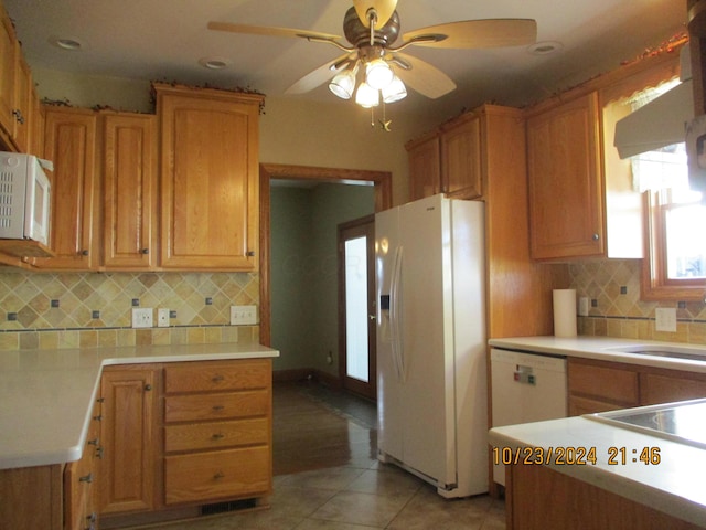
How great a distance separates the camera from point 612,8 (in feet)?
8.51

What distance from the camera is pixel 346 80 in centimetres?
210

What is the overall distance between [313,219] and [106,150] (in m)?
4.18

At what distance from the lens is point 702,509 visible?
729 millimetres

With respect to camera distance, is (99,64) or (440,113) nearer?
(99,64)

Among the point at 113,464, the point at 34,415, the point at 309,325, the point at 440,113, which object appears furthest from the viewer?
the point at 309,325

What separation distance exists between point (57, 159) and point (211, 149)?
821 millimetres

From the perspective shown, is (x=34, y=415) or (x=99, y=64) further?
(x=99, y=64)

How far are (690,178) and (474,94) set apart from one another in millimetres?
3172

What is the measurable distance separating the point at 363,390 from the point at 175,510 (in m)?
3.10

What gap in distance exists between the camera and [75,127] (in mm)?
2986

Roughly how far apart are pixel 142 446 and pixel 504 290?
84.2 inches

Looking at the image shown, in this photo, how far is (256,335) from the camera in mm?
3492

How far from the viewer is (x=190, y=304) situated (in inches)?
133

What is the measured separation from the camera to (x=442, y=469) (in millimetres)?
2973

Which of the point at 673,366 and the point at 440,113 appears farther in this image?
the point at 440,113

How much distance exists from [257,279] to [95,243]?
997 millimetres

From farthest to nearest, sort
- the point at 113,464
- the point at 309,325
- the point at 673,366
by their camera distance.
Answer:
the point at 309,325 → the point at 113,464 → the point at 673,366

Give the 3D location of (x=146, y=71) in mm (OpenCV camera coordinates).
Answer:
(-1271, -1189, 3299)

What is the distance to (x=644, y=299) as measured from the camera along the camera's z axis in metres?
2.89

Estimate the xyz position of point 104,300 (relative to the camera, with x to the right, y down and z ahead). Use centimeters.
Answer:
(-149, 22, 322)

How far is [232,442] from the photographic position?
2840 mm

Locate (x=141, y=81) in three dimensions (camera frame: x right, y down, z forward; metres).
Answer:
(-1.35, -1.18, 3.44)
